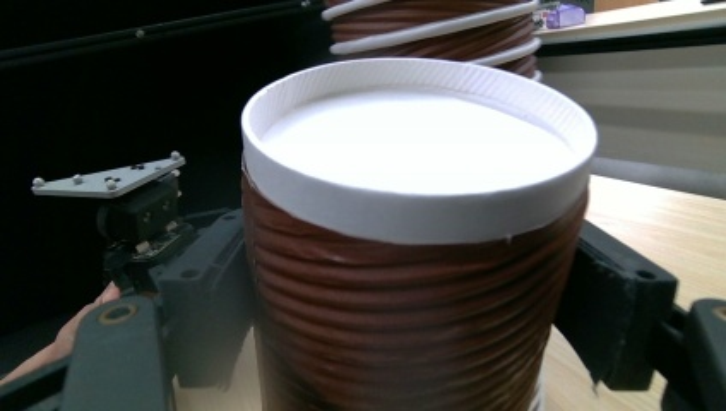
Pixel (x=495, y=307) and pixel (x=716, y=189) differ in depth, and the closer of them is pixel (x=495, y=307).
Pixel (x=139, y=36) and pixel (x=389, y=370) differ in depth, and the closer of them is pixel (x=389, y=370).
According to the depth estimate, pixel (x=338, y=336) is 6.1cm from the camera.
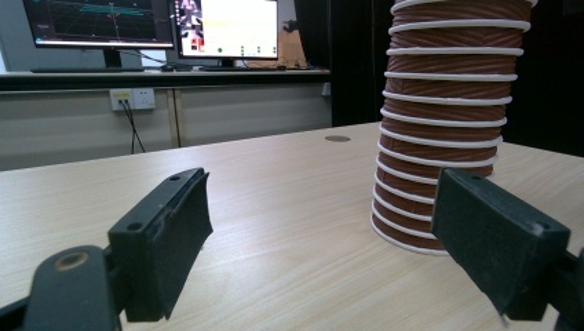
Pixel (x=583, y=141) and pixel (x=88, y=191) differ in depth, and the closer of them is pixel (x=88, y=191).
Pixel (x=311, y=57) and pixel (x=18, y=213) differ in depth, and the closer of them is pixel (x=18, y=213).
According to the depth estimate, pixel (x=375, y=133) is 62.2cm from the camera.
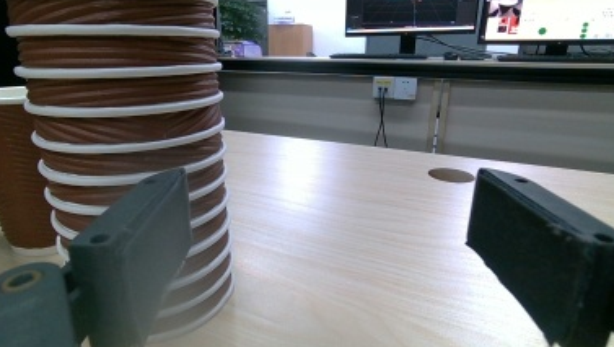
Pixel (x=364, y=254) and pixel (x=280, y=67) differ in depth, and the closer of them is pixel (x=364, y=254).
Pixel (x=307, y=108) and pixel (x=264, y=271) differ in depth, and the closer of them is pixel (x=264, y=271).
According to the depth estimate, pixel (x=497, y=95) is 124.4cm from the camera.
